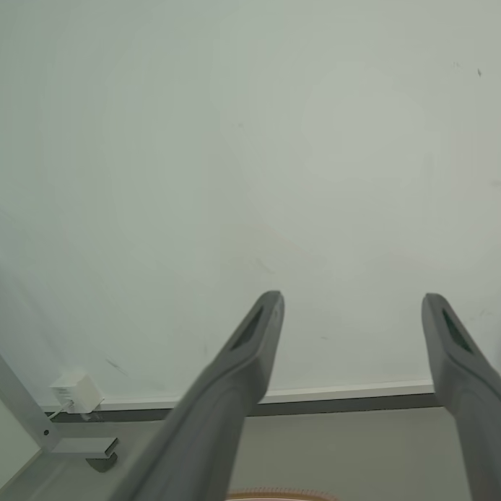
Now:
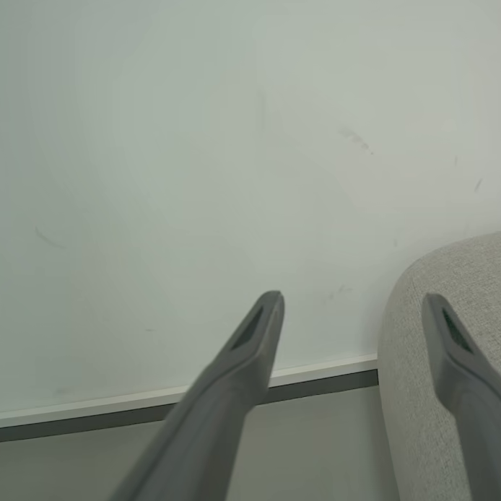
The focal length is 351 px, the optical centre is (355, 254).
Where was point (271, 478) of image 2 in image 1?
[421, 472]
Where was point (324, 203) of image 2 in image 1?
[474, 239]
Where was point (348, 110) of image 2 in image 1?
[498, 166]
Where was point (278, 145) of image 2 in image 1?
[439, 195]
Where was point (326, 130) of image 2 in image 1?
[479, 182]
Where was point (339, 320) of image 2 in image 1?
[480, 340]
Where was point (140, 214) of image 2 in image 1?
[332, 248]
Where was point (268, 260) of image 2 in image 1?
[423, 285]
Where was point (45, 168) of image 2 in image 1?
[273, 215]
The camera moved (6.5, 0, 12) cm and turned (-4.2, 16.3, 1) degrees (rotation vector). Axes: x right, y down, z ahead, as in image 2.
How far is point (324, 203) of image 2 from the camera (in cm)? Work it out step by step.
Same point in image 1: (474, 239)
Lens distortion: small
Corrected for the turn = (474, 239) rotated by (4.2, -16.3, -1) degrees = (370, 213)
Shift in x = 370 - 324 = 46 px
Pixels from centre = 370 - 355 = 15 px
Depth = (focal length × move right - pixels from centre × move ahead) / shift = (351 × 6.5 - 15 × 12) / 46 = (2281.5 - 180) / 46 = 2101.5 / 46 = 45.7 cm
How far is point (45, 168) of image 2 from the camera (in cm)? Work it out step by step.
Same point in image 1: (273, 215)
Lens distortion: too large to triangulate
Depth ≈ 38.9 cm
